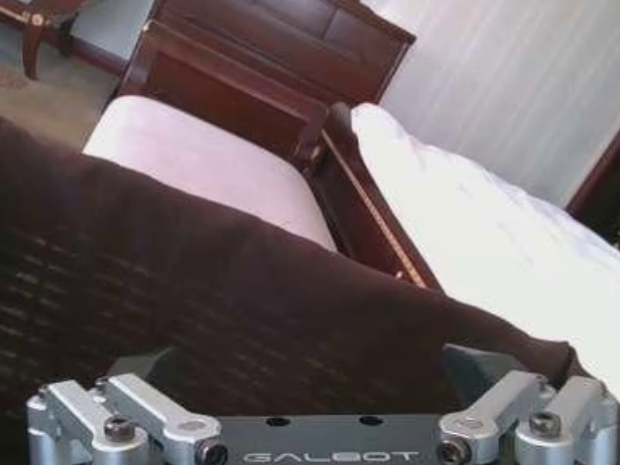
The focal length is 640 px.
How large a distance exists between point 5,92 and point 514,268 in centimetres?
207.2

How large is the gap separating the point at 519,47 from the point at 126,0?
213.5 centimetres

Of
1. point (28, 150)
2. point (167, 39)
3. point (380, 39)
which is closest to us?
point (28, 150)

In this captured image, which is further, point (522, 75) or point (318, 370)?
point (522, 75)

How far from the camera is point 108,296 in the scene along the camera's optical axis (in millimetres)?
348

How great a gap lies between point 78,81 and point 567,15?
2629 millimetres

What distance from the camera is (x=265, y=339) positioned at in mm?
386

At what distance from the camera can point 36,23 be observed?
2.45 metres

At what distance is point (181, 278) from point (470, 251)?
0.56 metres

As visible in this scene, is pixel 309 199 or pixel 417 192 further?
pixel 309 199

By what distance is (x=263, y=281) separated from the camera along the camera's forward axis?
0.37 m

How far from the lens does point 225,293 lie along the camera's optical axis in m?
0.37

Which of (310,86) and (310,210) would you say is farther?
(310,86)

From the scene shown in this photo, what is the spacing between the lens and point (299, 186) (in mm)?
1374

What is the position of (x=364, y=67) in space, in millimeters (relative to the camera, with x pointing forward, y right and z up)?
(3007, 252, 782)

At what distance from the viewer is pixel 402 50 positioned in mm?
3003

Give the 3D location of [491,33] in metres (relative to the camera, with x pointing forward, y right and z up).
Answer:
(3.526, 0.995, 1.098)

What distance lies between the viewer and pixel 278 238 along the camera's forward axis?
1.211 feet

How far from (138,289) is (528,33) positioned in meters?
3.64

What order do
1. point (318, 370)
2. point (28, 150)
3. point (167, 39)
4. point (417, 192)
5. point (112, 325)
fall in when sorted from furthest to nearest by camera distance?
point (167, 39) → point (417, 192) → point (318, 370) → point (112, 325) → point (28, 150)

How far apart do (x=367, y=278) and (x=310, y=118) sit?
122.2 cm

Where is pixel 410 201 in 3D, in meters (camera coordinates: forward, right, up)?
(1.032, 0.160, 0.051)

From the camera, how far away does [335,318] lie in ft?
1.28
